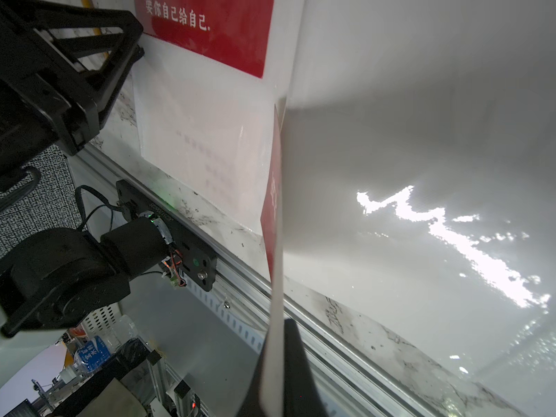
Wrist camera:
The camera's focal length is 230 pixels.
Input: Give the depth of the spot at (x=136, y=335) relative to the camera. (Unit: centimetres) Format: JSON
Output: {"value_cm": 69}
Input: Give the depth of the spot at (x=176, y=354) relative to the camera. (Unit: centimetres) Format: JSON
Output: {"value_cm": 56}
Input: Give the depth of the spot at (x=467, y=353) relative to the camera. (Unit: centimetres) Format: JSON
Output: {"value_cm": 15}
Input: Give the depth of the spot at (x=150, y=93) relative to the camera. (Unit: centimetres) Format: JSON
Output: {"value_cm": 23}
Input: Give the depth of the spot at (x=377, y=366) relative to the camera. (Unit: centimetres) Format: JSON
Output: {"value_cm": 21}
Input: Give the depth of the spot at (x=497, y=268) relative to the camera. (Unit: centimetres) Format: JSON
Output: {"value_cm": 12}
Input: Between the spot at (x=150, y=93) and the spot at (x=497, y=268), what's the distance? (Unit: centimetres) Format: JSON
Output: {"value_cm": 30}
